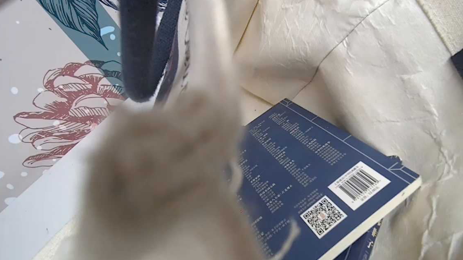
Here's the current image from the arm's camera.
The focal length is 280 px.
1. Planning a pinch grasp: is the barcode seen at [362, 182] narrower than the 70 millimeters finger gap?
Yes.
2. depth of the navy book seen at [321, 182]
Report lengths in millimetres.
207
